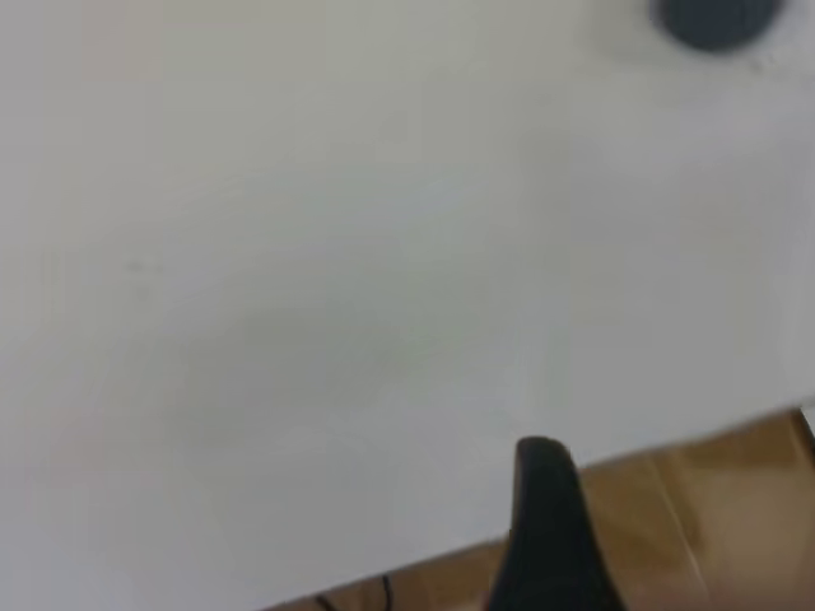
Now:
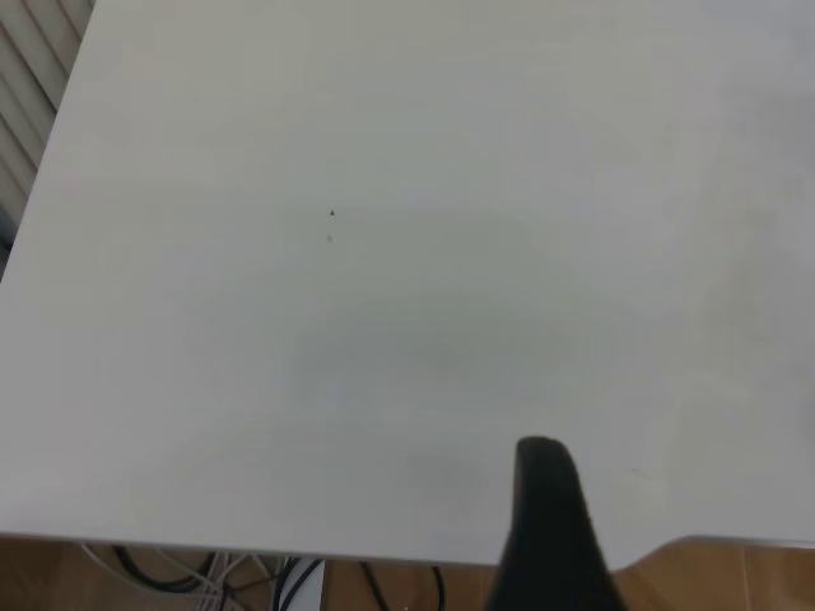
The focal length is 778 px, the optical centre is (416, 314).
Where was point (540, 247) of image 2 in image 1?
[350, 238]
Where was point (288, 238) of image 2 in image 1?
[86, 309]
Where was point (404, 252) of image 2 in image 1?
[215, 286]
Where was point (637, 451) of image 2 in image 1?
[499, 405]
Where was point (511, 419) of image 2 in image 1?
[374, 417]
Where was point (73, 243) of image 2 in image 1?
out of view
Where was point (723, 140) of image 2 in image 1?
[488, 83]
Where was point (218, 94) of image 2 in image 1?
out of view
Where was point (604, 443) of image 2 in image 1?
[467, 409]
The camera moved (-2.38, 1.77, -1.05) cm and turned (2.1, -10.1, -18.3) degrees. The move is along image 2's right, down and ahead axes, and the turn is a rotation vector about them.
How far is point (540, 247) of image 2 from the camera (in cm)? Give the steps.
Same point in image 1: (350, 238)
Lens distortion: small
With the camera's turn undone = (350, 238) rotated by (-2.1, 10.1, 18.3) degrees = (508, 271)
Parallax in x = 508 − 540 = -32 px
Pixels from centre = 508 − 416 = 92 px
Depth = (focal length × move right − pixels from centre × move ahead) ÷ parallax = (778 × (-2.38) − 92 × (-1.05)) ÷ (-32) = (-1851.64 − (-96.6)) ÷ (-32) = -1755.04 ÷ (-32) = 54.8 cm
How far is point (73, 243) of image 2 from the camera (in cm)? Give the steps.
Same point in image 1: out of view, so can't triangulate
Depth by eye ≈ 55.6 cm
